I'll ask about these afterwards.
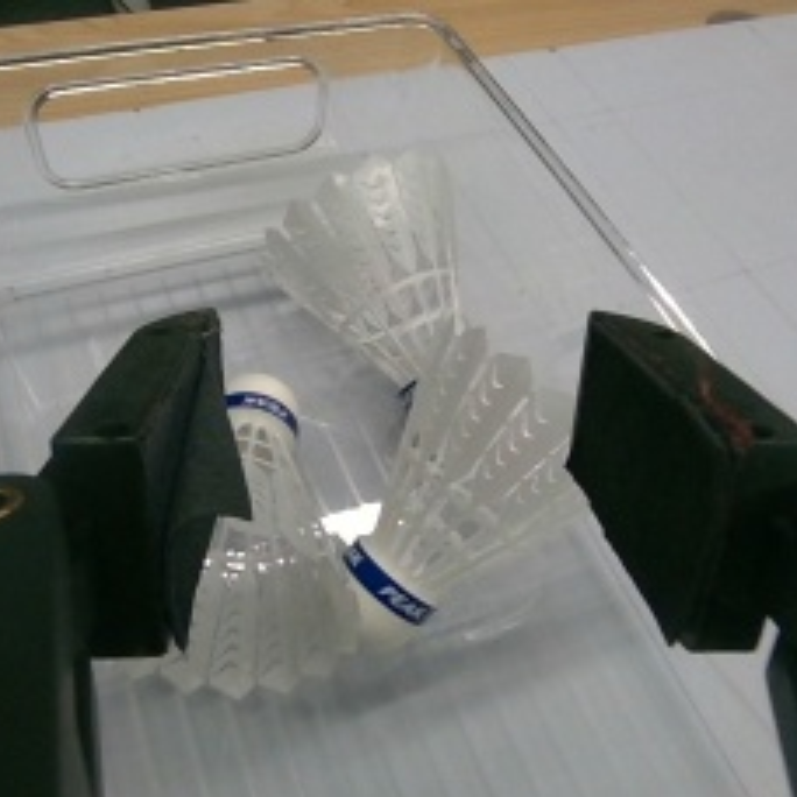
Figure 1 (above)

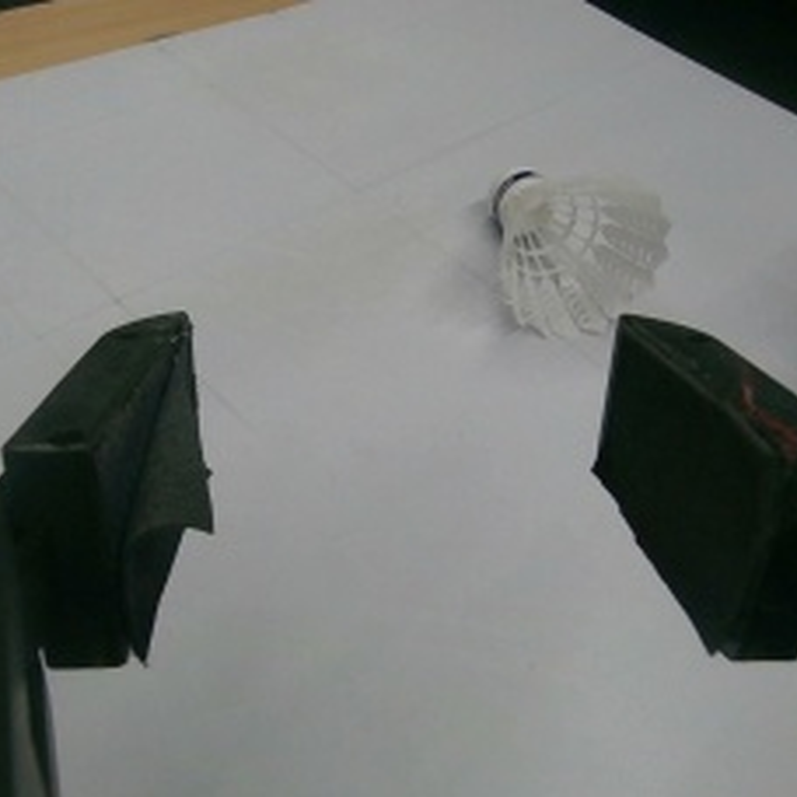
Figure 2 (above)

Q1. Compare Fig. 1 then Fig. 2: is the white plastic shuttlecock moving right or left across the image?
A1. Right.

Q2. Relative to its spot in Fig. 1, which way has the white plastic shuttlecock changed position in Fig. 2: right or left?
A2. Right.

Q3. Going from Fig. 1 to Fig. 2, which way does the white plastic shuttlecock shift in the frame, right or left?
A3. Right.

